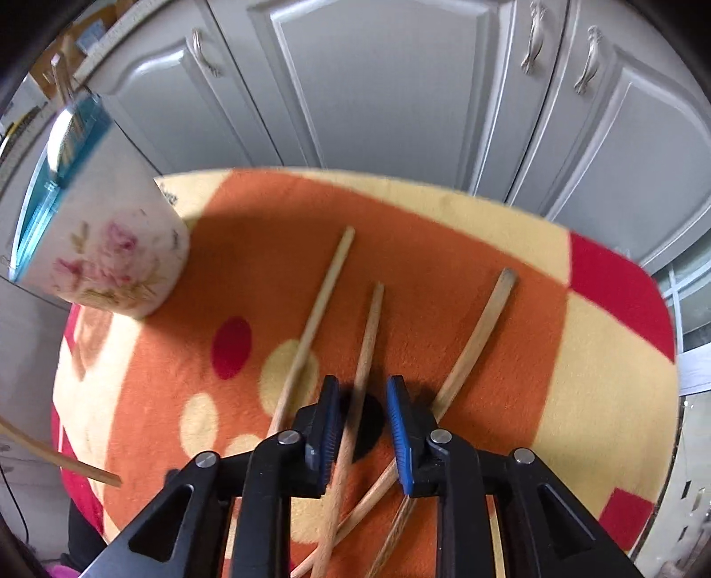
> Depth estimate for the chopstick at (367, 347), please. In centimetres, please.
13.1
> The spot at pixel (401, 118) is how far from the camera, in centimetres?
32.4
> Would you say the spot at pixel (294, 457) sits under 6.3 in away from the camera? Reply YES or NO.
YES.
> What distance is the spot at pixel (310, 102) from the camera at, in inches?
12.8
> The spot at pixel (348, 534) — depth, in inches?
4.2
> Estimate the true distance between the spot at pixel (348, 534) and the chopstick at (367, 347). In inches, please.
3.9
